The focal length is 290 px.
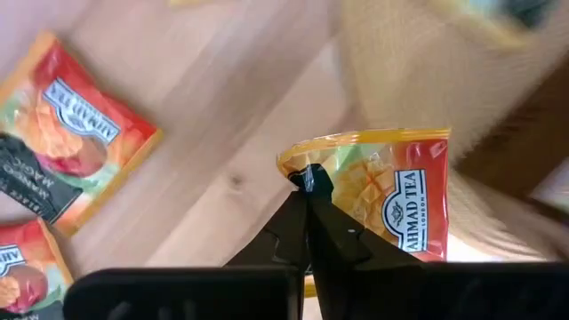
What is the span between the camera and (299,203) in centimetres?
9.5

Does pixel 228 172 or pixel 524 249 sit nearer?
pixel 228 172

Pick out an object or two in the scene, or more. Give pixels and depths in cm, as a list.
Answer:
- red-orange sachet (386,206): 11.1 cm

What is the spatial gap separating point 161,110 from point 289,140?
0.213ft

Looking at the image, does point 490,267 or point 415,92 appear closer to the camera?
point 490,267

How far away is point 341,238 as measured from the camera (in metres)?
0.071

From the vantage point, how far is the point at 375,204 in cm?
11.1

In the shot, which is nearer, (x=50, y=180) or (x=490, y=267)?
(x=490, y=267)

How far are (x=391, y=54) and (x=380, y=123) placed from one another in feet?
0.113

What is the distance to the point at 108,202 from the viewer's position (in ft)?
0.489

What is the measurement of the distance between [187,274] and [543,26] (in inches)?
7.98

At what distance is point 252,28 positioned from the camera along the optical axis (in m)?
0.134

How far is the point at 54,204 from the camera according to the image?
0.143m

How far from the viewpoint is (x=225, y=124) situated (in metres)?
0.145

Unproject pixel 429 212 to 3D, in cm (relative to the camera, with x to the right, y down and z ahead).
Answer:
(5.7, 2.1, 11.2)

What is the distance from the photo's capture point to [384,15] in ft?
0.452

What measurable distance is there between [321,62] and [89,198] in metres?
0.135

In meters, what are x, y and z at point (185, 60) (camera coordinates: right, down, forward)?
(-0.045, -0.046, 0.134)
